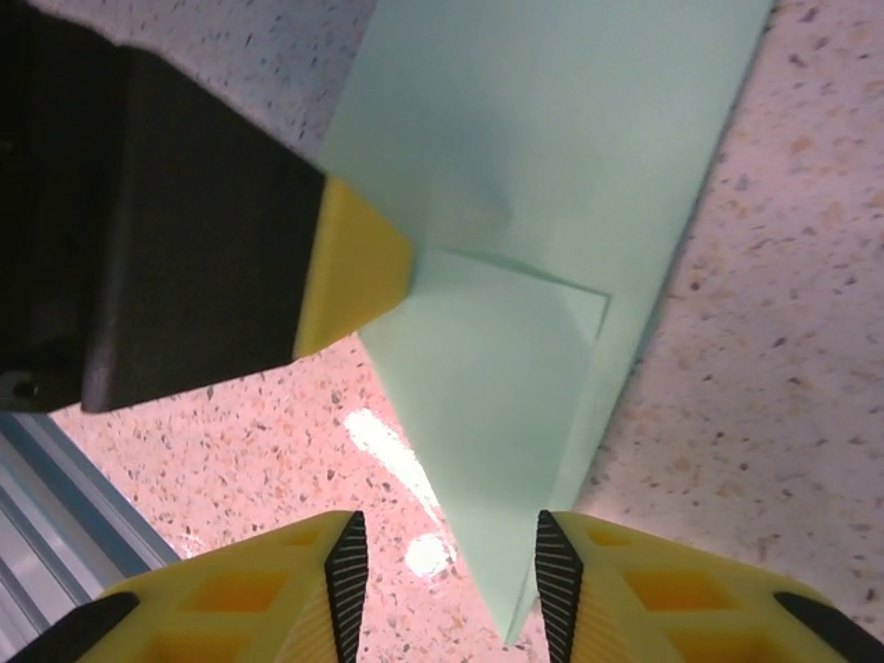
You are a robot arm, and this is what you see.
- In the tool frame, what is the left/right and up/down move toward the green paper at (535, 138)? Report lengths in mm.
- Move 23 mm to the right and 55 mm up.
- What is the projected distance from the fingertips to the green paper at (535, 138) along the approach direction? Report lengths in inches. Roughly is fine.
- About 4 in along the axis.
